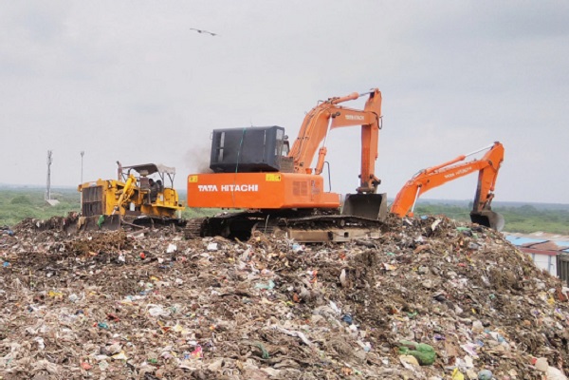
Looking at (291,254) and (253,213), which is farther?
(253,213)

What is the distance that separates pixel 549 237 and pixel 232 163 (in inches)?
1318

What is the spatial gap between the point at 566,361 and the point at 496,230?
5.21 m

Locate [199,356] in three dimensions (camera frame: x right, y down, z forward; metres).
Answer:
(-0.73, 1.43, 5.28)

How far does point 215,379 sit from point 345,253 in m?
4.92

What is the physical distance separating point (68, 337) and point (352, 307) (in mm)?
3417

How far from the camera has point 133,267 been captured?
823 cm

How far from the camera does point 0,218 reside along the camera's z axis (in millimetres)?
28078

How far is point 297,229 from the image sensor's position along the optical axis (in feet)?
33.9

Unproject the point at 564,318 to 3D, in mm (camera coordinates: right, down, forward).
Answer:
(4357, 1998, 9531)

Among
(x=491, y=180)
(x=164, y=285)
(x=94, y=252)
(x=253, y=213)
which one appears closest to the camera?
(x=164, y=285)

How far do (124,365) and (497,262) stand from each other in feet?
24.0

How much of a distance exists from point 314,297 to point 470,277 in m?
3.34

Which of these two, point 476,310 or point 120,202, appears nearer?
point 476,310

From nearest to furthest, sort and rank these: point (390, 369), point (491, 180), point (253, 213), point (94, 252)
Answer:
point (390, 369) → point (94, 252) → point (253, 213) → point (491, 180)

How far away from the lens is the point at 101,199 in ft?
48.3

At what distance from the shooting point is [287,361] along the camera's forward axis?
531 centimetres

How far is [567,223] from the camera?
7425 centimetres

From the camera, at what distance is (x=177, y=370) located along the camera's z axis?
492 centimetres

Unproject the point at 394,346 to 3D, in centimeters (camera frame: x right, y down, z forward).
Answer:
(122, 172, 674)

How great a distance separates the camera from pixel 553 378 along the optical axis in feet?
23.9

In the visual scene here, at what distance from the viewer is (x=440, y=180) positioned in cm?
1312

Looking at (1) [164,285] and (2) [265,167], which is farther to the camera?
(2) [265,167]
